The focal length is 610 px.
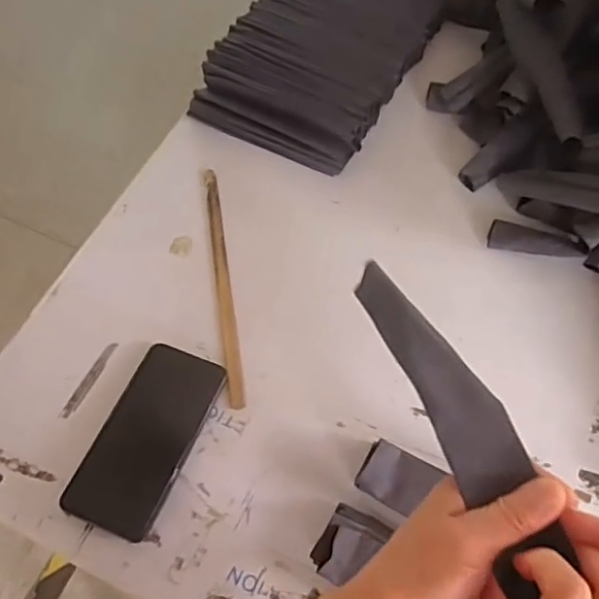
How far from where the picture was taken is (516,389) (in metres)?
0.58

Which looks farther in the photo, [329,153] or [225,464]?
[329,153]

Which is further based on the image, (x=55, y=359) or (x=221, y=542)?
(x=55, y=359)

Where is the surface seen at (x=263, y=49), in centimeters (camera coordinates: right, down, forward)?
(-3.9, -27.3, 68.9)

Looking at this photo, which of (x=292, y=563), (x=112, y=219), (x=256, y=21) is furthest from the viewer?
(x=256, y=21)

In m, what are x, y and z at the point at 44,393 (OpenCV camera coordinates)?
(-0.233, 0.086, 0.558)

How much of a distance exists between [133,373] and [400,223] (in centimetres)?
30.9

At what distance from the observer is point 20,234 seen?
1.62 m

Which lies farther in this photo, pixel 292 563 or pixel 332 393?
pixel 332 393

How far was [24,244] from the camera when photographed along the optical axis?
1.61 metres

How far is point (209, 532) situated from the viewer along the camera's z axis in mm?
502

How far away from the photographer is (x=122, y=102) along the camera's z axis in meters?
2.04

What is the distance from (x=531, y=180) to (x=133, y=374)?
44.8 cm

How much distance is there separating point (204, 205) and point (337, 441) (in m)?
0.29

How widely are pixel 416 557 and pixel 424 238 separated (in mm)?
388

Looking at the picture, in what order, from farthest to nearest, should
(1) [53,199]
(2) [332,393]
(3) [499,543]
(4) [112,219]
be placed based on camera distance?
(1) [53,199], (4) [112,219], (2) [332,393], (3) [499,543]

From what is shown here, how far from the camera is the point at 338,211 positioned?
0.65 meters

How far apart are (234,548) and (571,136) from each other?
489 millimetres

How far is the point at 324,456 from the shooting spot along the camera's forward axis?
0.53 metres

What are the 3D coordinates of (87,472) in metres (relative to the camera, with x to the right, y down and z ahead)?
(-0.180, 0.147, 0.516)

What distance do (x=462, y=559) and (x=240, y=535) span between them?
0.25m

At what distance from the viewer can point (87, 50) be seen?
212.1 centimetres

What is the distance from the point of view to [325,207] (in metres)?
0.66
